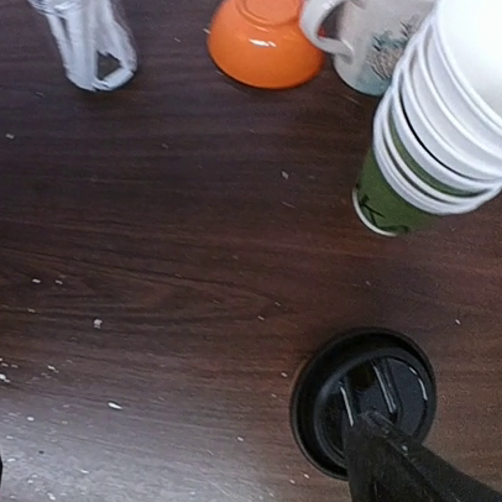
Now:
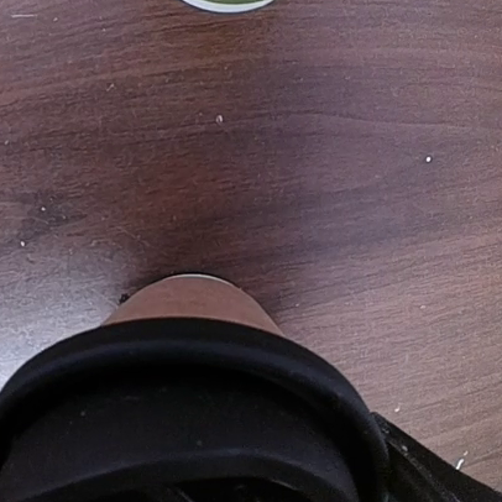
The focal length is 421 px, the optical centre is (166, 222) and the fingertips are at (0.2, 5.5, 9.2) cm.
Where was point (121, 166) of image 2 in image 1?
[319, 293]
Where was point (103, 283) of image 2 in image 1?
[295, 348]
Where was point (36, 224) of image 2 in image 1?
[271, 310]
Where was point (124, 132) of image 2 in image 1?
[324, 278]
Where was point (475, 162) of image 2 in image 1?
[482, 327]
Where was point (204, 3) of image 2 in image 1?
[374, 227]
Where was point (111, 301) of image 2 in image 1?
[297, 357]
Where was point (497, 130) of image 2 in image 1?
[497, 313]
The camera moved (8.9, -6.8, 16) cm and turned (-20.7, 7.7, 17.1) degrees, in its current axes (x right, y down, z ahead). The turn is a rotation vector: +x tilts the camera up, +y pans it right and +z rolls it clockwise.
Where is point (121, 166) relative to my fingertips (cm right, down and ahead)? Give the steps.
Match in image 1: (319, 293)
Lens distortion: too large to triangulate
Depth by eye ≈ 15.7 cm
Right of the camera = (x - centre x) × depth / focal length = (121 - 166) × 15.7 / 421 = -1.7 cm
Down from the camera = (y - centre y) × depth / focal length = (166 - 222) × 15.7 / 421 = -2.1 cm
Offset = (right, down, depth) - fingertips = (-1.7, -2.1, 15.7) - (0.2, 5.5, 9.2) = (-1.9, -7.6, 6.5) cm
Between the fingers? no
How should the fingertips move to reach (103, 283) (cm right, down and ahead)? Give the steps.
Match in image 1: (295, 348)
Lens distortion: too large to triangulate
Depth by eye ≈ 16.2 cm
Right of the camera = (x - centre x) × depth / focal length = (103 - 166) × 16.2 / 421 = -2.4 cm
Down from the camera = (y - centre y) × depth / focal length = (283 - 222) × 16.2 / 421 = 2.3 cm
Offset = (right, down, depth) - fingertips = (-2.4, 2.3, 16.2) - (0.2, 5.5, 9.2) = (-2.6, -3.2, 7.0) cm
Between the fingers? no
